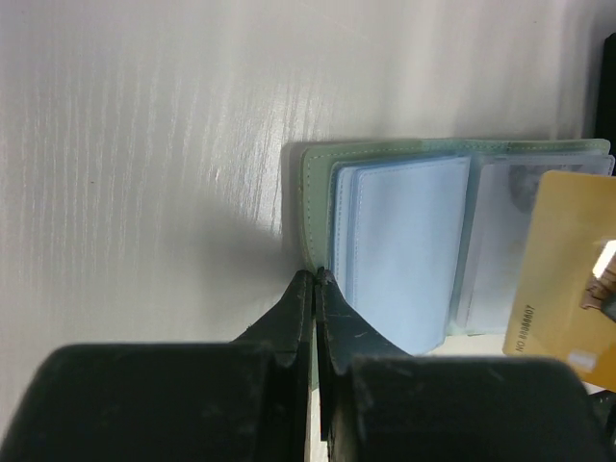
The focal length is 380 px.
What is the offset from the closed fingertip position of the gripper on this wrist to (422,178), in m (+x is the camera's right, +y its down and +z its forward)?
(0.043, -0.041, 0.003)

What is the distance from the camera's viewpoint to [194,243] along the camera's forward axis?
12.7 cm

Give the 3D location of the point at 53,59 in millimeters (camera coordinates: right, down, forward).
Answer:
(-66, -44, 95)

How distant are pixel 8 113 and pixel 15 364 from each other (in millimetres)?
74

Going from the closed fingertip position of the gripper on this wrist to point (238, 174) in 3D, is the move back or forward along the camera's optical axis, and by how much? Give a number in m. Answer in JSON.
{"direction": "back", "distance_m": 0.023}

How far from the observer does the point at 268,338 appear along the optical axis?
0.268 ft

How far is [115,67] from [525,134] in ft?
0.589

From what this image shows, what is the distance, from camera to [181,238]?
124 mm

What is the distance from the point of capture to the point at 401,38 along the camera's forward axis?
138mm

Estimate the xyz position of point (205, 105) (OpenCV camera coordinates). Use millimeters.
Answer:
(-33, -39, 115)

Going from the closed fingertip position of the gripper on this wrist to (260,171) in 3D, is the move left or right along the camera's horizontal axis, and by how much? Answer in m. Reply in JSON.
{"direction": "left", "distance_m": 0.019}

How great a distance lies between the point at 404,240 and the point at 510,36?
10.0 cm

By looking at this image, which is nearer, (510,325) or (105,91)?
(105,91)

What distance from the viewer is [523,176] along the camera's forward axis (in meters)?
0.167

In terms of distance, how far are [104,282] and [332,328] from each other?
0.077 metres

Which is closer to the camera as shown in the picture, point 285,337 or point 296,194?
point 285,337

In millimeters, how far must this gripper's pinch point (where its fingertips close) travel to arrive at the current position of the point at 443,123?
85

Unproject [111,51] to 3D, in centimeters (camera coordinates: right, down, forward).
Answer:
(-5.4, -4.8, 9.9)

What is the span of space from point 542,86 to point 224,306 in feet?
0.585

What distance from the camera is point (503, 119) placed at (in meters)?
0.175

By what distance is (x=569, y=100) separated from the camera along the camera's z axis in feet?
0.630

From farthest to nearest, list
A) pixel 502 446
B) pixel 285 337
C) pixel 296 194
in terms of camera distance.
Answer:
1. pixel 296 194
2. pixel 285 337
3. pixel 502 446

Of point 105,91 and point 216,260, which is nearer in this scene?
point 105,91

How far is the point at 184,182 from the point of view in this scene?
11.9 centimetres

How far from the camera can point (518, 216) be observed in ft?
0.563

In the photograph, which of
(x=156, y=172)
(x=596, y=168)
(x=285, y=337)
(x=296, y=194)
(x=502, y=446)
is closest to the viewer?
(x=502, y=446)

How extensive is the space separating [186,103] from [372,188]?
0.234 ft
